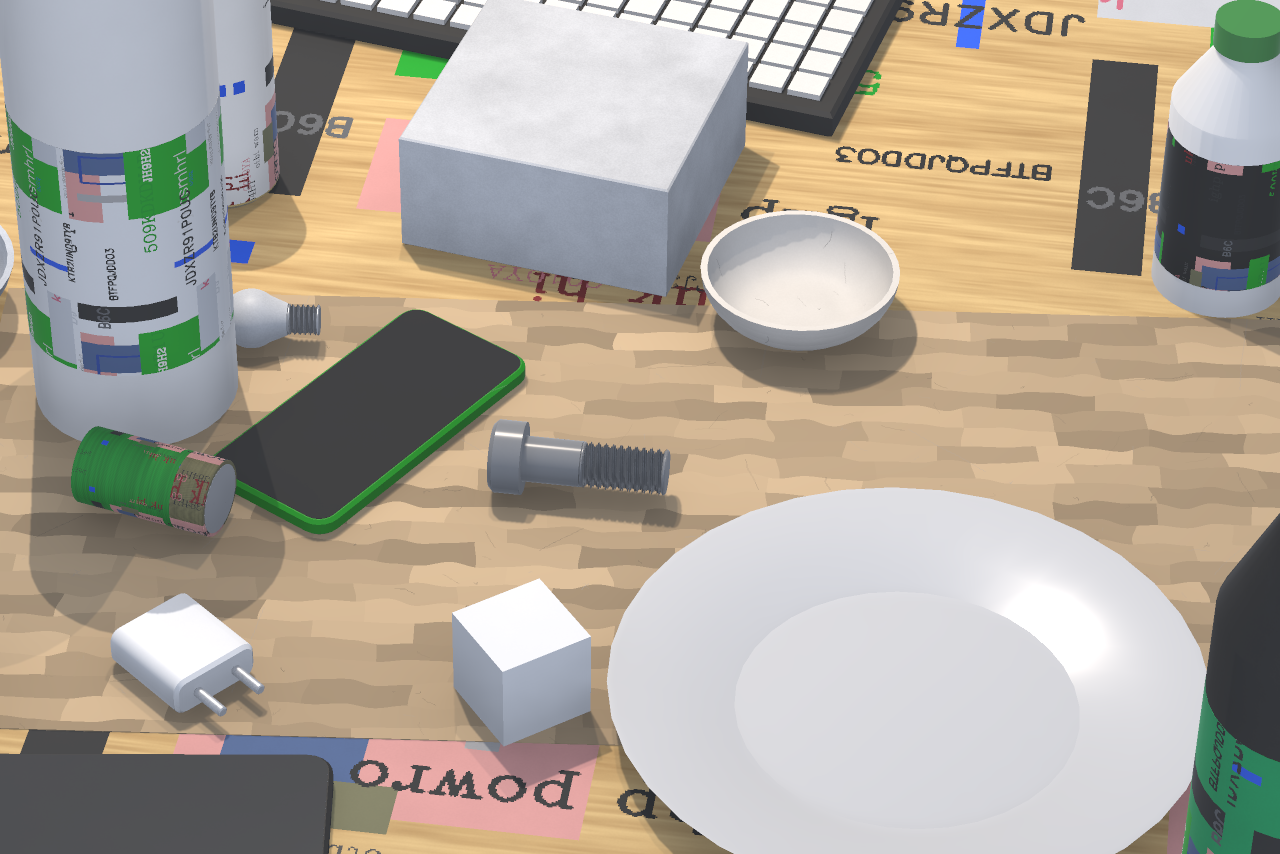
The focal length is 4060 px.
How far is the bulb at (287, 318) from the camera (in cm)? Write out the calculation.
Physical size ≈ 3.8 cm
Edges: (234, 318), (320, 318)
Size in the image = 320 − 234 = 86 px
Depth = focal length × physical size ÷ size in the image = 4060 × 3.8 ÷ 86 = 179.4 cm
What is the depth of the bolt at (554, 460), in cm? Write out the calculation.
Physical size ≈ 7.5 cm
Edges: (488, 454), (668, 472)
Size in the image = √((668 − 488)² + (472 − 454)²) = 181 px
Depth = focal length × physical size ÷ size in the image = 4060 × 7.5 ÷ 181 = 168.2 cm
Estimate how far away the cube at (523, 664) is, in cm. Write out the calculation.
Physical size ≈ 5.6 cm
Edges: (496, 596), (548, 727)
Size in the image = √((548 − 496)² + (727 − 596)²) = 141 px
Depth = focal length × physical size ÷ size in the image = 4060 × 5.6 ÷ 141 = 161.2 cm
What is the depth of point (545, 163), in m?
1.805
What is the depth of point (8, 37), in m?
1.629
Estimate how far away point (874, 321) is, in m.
1.782
